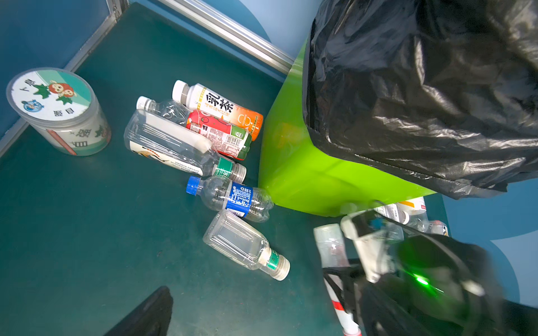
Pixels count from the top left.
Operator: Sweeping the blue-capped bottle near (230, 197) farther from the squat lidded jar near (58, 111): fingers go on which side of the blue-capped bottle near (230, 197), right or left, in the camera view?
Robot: Left
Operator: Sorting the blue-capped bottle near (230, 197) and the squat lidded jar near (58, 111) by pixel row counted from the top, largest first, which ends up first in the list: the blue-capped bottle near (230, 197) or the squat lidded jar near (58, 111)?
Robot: The blue-capped bottle
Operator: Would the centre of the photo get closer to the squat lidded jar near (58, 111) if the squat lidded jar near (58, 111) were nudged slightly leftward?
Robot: No
